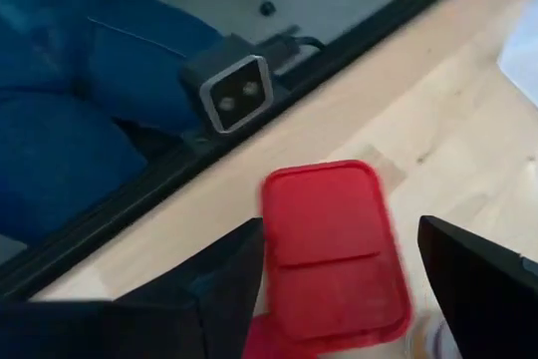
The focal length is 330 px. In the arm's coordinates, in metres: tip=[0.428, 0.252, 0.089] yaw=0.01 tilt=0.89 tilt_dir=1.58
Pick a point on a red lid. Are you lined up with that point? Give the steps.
Red lid: at (331, 248)
Spot straight below the gripper: (341, 236)
Error right in the image ≈ -0.003 m
Error up in the image ≈ -0.004 m
Image right, in the arm's axes = (cos(yaw), sin(yaw)) = (cos(0.01), sin(0.01)) = (1.000, 0.010)
Image up, in the arm's axes = (-sin(yaw), cos(yaw)) = (-0.010, 1.000)
Move = error right × image right + error up × image up = -0.003 × (1.000, 0.010) + (-0.004) × (-0.010, 1.000) = (-0.003, -0.004) m
New position = tip + move = (0.428, 0.252) + (-0.003, -0.004) = (0.425, 0.248) m
Length of the move = √((-0.003)² + (-0.004)²) = 0.005 m
Lined up (within 0.02 m)? 0.005 < 0.02, so yes
